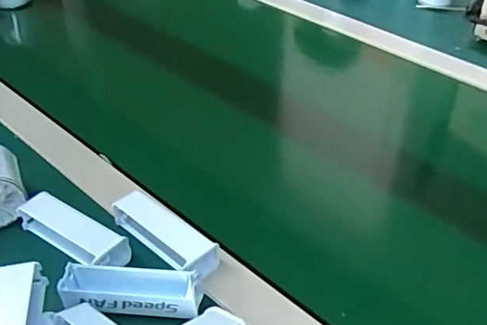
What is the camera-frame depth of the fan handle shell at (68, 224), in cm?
45.4
